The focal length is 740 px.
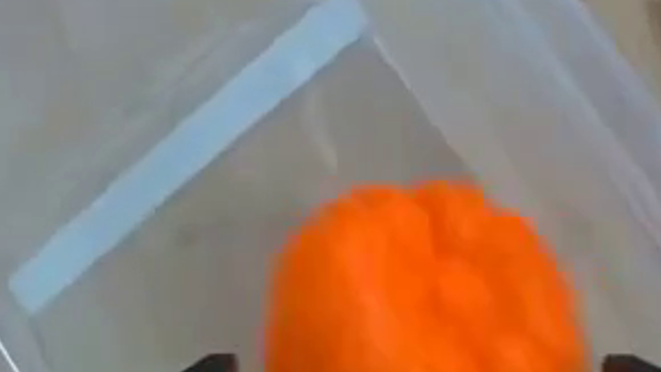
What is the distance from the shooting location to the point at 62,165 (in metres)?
0.20

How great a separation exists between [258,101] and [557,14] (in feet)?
0.24

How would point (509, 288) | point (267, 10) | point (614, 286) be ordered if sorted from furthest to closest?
point (267, 10) > point (614, 286) > point (509, 288)

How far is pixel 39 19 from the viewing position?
19.8cm

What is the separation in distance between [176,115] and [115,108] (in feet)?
0.06

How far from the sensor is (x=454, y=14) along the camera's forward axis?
17.4 cm

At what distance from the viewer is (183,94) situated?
0.19m

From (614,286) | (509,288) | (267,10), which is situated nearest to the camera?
(509,288)

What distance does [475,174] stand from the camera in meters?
0.17

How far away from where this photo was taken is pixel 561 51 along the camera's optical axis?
16.8 cm

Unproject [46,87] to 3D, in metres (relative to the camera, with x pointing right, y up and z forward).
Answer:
(-0.072, 0.025, 0.197)

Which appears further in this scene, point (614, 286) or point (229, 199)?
point (229, 199)

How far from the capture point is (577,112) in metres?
0.17

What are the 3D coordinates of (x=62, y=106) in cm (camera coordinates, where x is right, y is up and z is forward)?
(-6.8, 2.0, 19.6)

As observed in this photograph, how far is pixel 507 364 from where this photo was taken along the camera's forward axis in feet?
0.40

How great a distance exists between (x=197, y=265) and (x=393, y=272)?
0.07 m

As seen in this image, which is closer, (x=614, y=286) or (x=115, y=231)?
(x=614, y=286)

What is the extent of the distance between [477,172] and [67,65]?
107 millimetres

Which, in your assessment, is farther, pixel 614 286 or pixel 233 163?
pixel 233 163

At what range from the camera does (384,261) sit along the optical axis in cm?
12.7

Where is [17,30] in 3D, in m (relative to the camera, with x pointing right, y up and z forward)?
(-0.080, 0.039, 0.200)

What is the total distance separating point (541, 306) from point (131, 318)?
0.355 ft

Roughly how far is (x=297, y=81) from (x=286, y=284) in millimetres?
64
